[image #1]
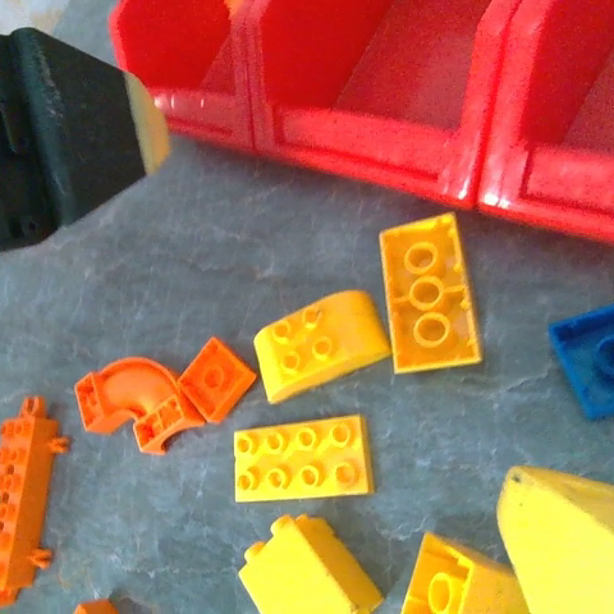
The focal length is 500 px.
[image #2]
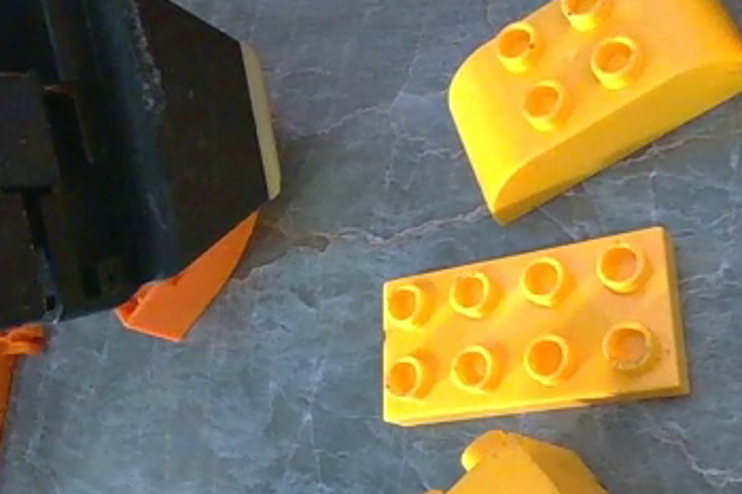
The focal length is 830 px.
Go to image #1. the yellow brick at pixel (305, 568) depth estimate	18.2 cm
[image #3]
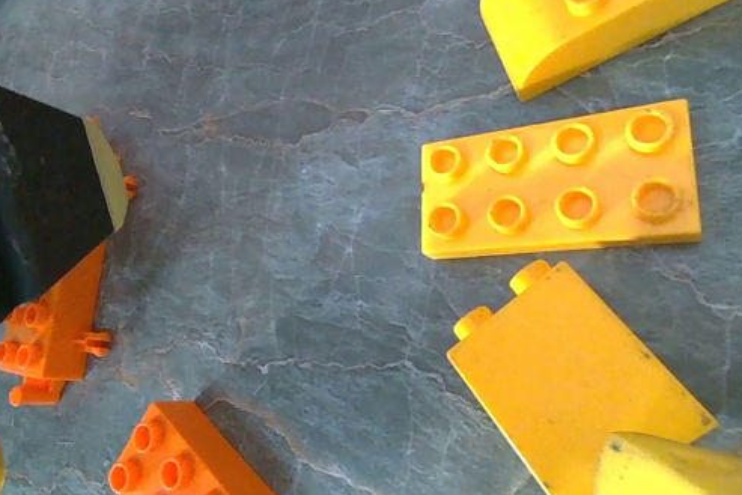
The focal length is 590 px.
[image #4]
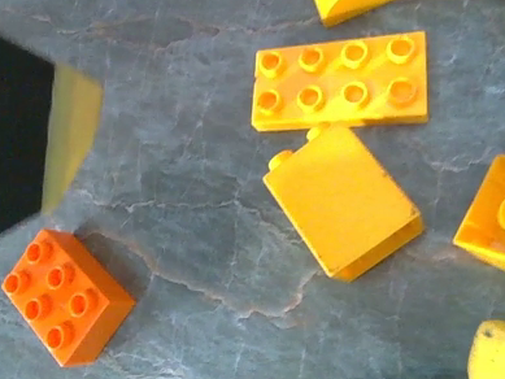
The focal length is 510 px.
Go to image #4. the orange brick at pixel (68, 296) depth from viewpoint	19.9 cm
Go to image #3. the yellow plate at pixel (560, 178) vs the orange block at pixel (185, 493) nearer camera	the yellow plate
